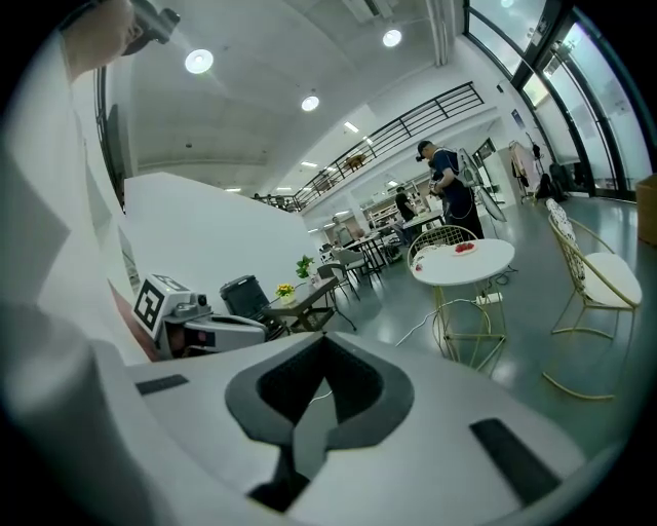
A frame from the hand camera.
In this image, the depth of the small white plate located at 458,251 is roughly 66 cm.
The camera is separated from the point at 217,226 by 249 cm.
The distance between the lens and the point at 279,145 is 487 cm.
As far as I can tell, the point at 304,120 is 404 cm from the camera.
